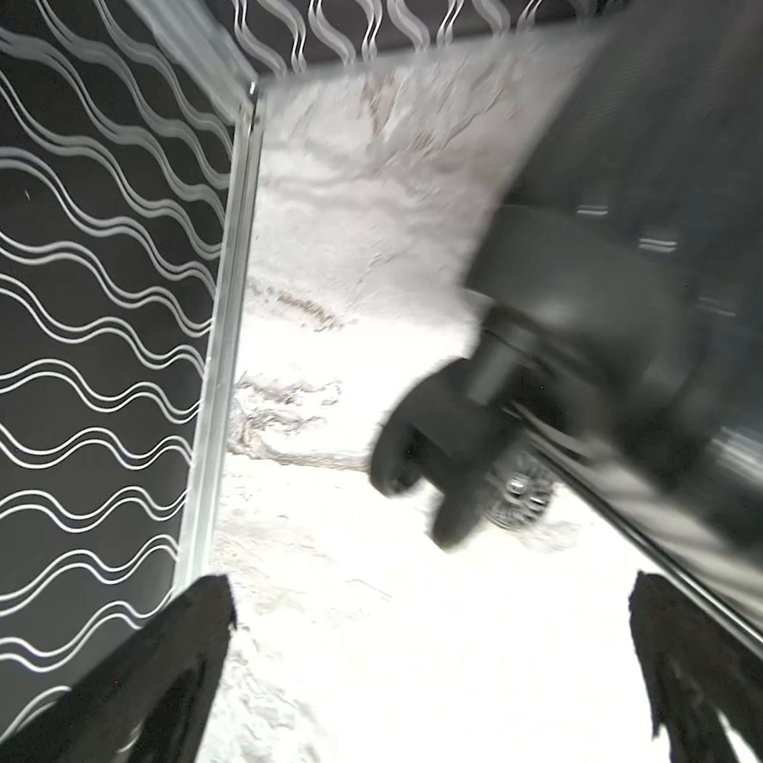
Q: how much distance between gripper fingers and the wheel near (454, 436)
A rough figure will do.
A: 2 in
